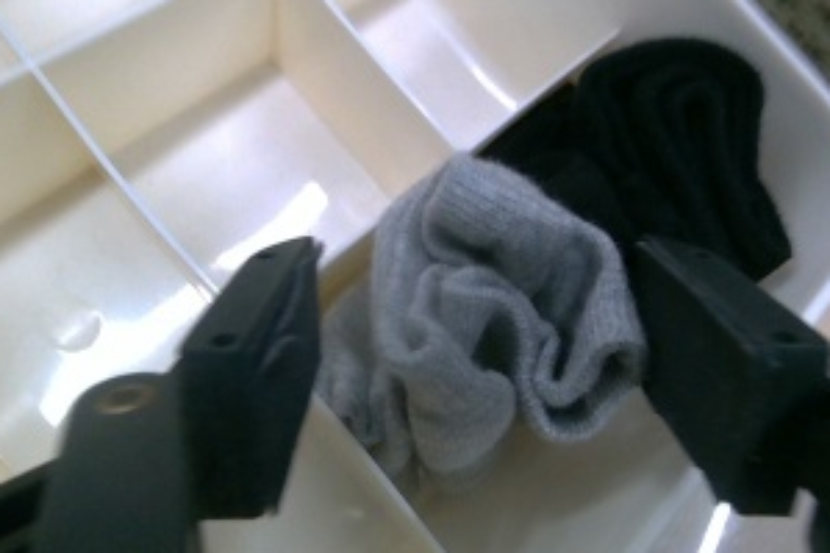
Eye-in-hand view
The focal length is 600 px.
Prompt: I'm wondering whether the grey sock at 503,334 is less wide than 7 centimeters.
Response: yes

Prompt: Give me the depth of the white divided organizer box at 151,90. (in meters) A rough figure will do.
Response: 0.15 meters

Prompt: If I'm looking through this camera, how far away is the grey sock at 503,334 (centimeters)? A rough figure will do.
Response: 10 centimeters

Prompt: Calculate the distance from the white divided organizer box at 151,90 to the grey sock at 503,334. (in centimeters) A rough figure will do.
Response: 11 centimeters

